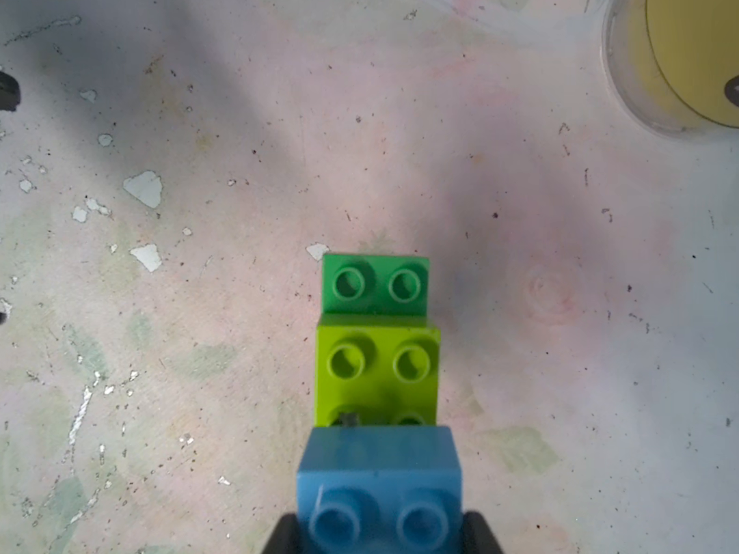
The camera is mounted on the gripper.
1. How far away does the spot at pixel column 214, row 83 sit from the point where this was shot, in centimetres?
26.2
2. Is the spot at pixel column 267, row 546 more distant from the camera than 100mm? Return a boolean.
False
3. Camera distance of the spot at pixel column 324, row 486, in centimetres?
8.6
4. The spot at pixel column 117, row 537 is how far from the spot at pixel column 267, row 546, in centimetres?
24.8
